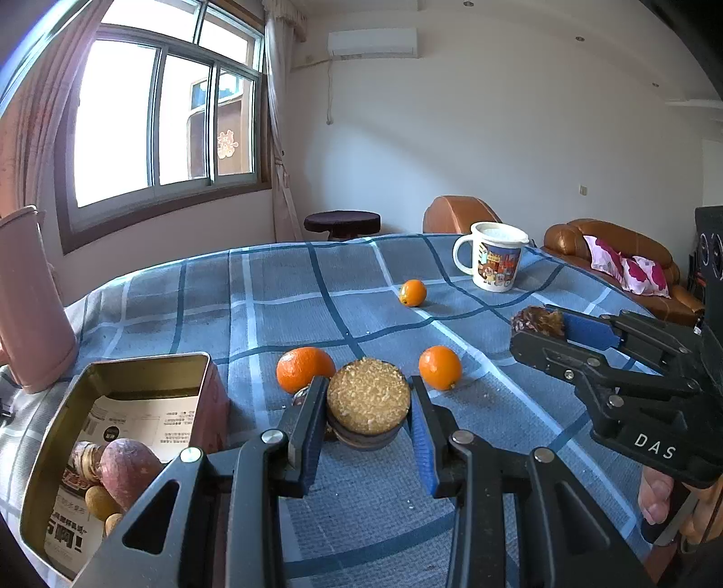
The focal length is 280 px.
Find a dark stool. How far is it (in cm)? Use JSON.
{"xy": [345, 225], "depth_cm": 203.8}
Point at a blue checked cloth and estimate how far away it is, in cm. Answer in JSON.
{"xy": [367, 525], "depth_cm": 12.4}
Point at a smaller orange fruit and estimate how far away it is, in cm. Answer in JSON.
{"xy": [440, 366], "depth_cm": 22.1}
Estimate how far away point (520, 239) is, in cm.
37.0
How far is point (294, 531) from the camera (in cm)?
11.6
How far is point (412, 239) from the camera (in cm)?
47.2
